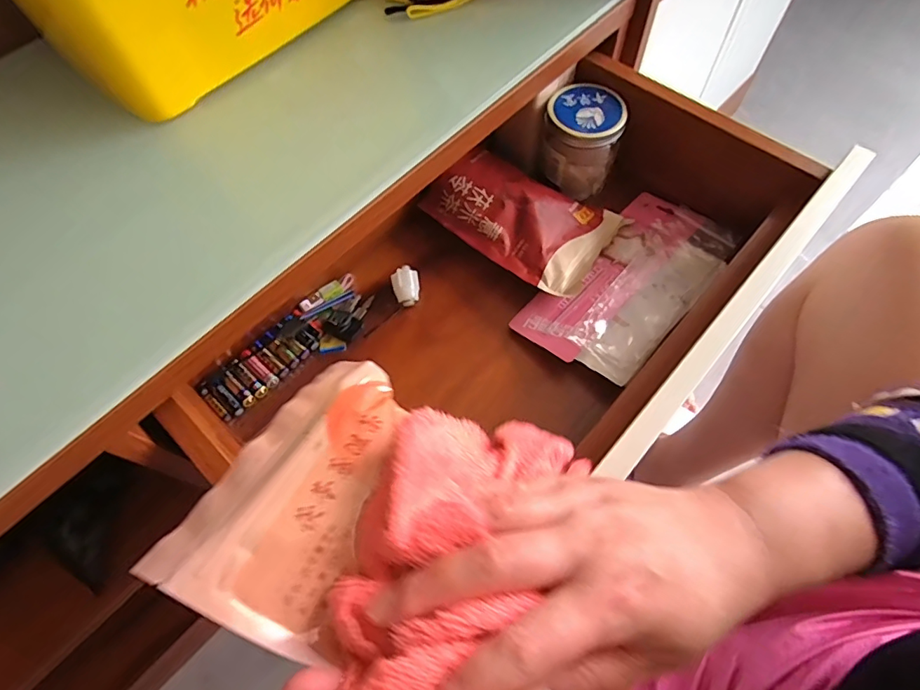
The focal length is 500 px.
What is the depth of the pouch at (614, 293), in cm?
51.5
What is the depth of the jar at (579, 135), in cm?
55.9
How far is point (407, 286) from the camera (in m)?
0.524
